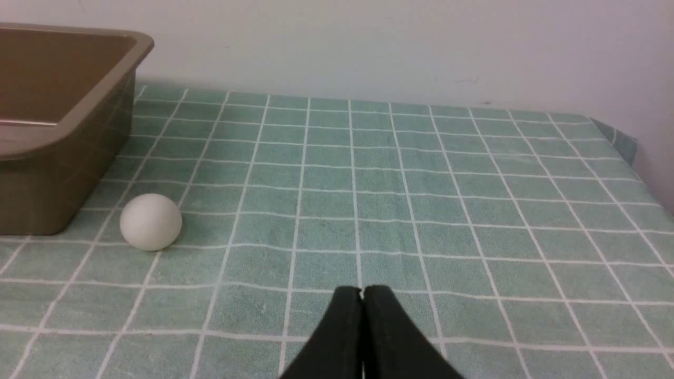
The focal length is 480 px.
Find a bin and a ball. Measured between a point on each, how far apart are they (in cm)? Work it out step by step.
Bin: pixel (63, 137), depth ≈ 30.5 cm
Ball: pixel (151, 221), depth ≈ 32.8 cm
Difference across the image ≈ 7.2 cm
Depth difference = 32.8 - 30.5 = 2.3 cm
Straight-line distance = √(difference across the image² + depth difference²) = √(7.2² + 2.3²) = 7.6 cm
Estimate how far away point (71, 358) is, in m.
0.27
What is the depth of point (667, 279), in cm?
36.8
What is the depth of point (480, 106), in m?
0.60
